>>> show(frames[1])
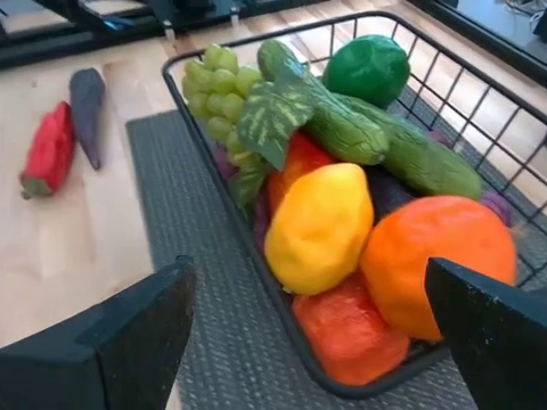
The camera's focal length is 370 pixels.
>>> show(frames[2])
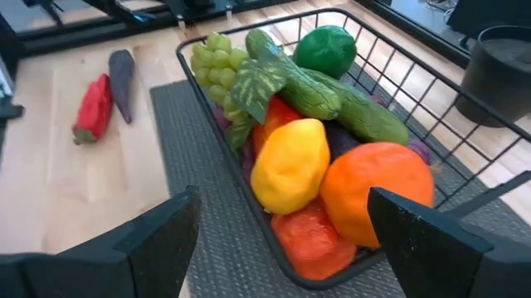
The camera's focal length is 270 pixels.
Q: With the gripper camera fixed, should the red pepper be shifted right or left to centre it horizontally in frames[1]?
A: right
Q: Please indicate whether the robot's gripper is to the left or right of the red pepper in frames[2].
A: right
